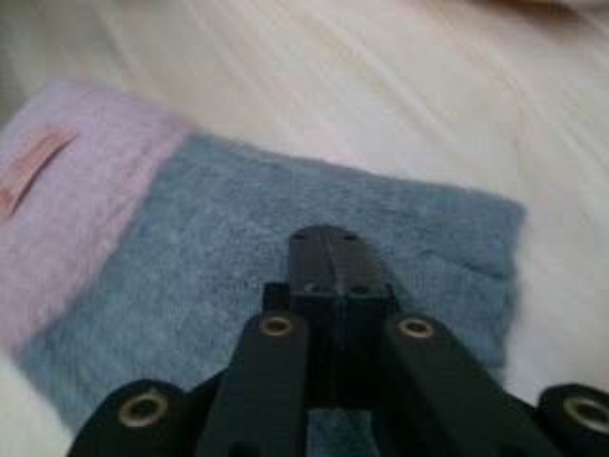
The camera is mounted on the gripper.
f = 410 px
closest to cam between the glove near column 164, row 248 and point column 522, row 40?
glove near column 164, row 248
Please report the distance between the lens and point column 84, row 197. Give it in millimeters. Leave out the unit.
119
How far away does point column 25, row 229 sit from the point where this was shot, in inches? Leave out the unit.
4.9
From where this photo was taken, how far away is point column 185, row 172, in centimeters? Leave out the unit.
11.6
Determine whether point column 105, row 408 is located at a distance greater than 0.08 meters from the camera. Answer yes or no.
no
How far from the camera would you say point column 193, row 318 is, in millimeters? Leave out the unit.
94
